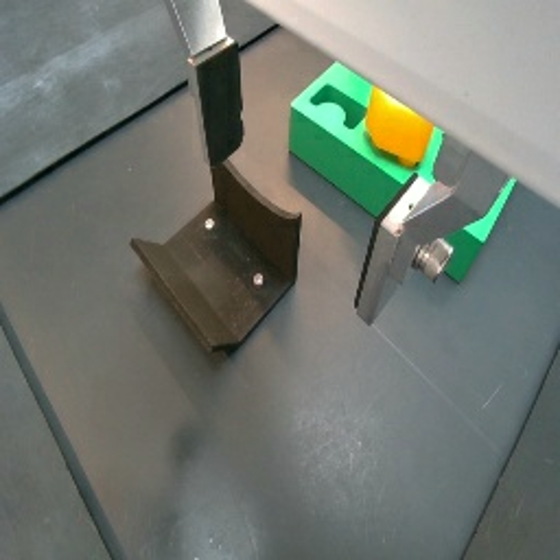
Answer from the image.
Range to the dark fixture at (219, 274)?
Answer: Depth: 13.4 in.
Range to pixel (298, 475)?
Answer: Depth: 10.5 in.
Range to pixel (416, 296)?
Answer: Depth: 13.4 in.
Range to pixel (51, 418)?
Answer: Depth: 11.2 in.
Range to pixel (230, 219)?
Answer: Depth: 14.6 in.
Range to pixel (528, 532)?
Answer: Depth: 8.9 in.
